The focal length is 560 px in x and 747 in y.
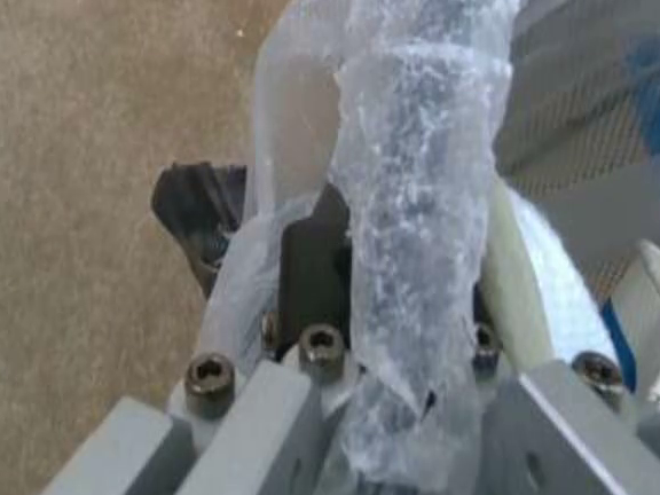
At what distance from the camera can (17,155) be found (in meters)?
0.42

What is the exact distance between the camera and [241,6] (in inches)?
21.79

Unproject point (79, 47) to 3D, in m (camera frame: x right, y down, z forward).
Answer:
(-0.216, -0.129, 0.468)

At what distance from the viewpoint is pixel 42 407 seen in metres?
0.36

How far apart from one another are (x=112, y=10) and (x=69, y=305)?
218 millimetres

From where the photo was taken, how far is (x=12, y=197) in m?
0.40

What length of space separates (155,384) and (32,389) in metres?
0.08

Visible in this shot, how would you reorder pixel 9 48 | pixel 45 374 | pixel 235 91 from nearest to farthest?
pixel 45 374
pixel 9 48
pixel 235 91

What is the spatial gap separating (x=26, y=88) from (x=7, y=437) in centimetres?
21.0

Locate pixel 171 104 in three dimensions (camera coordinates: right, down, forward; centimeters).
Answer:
(-13.9, -9.4, 48.2)

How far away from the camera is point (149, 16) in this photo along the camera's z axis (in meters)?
0.51

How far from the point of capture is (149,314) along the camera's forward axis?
410mm

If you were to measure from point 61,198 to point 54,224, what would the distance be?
0.02m

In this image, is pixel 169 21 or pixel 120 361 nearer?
pixel 120 361

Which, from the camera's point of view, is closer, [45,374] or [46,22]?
[45,374]

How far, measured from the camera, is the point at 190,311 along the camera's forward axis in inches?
16.64

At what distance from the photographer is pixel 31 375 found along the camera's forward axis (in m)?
0.37

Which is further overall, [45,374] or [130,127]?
[130,127]

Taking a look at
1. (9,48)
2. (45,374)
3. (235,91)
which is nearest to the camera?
(45,374)

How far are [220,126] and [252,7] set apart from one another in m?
0.12

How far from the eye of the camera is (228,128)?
19.50 inches

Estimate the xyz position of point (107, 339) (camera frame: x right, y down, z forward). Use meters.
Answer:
(-0.158, 0.049, 0.392)
